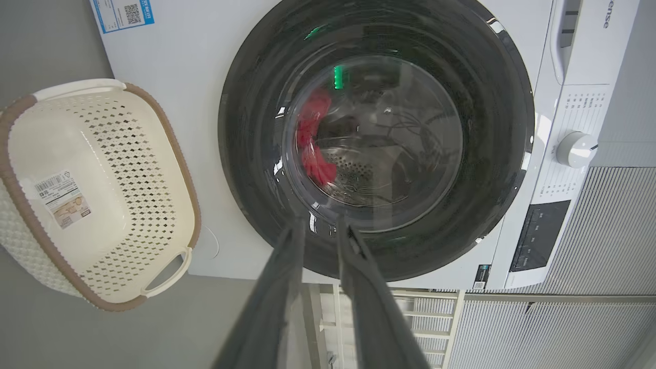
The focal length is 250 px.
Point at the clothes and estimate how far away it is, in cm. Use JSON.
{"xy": [309, 148], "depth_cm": 47.6}
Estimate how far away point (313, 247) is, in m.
0.437
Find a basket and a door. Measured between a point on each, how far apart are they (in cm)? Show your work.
Basket: pixel (174, 154), depth ≈ 41.2 cm
Door: pixel (246, 127), depth ≈ 36.5 cm
Offset in the image plane ≈ 14.0 cm
Depth offset = 41.2 - 36.5 = 4.7 cm
Total distance = sqrt(offset in the image plane^2 + depth offset^2) = sqrt(14.0^2 + 4.7^2) = 14.8 cm
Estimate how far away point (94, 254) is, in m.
0.386
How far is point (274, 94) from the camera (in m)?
0.347
